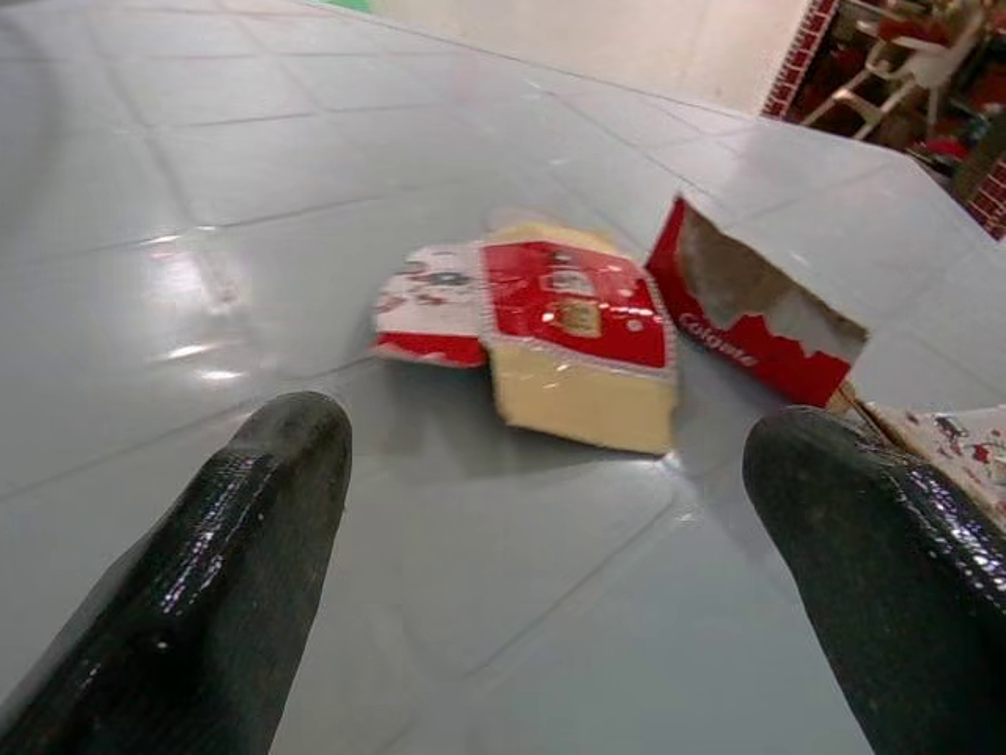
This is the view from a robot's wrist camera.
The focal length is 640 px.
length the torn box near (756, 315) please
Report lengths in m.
0.100

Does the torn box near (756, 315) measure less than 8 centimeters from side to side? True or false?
True.

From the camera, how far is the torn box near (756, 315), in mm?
254

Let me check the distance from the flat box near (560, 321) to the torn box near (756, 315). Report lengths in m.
0.081

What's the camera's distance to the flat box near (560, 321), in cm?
23.9

